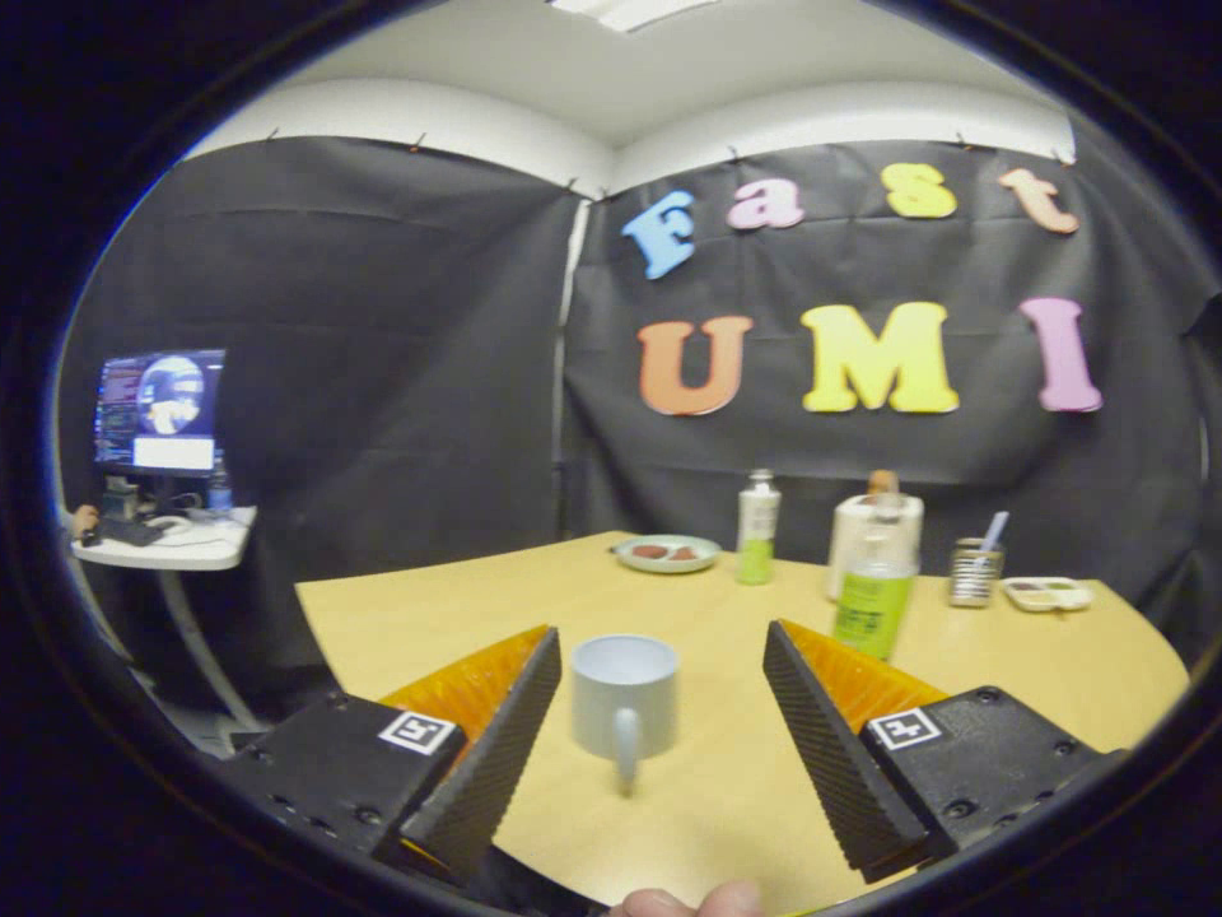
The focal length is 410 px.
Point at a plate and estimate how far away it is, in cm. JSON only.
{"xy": [672, 543], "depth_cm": 85.3}
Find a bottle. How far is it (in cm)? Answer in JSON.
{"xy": [876, 590], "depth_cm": 31.8}
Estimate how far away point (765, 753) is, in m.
0.22
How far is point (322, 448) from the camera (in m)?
0.70
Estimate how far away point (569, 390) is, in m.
1.26
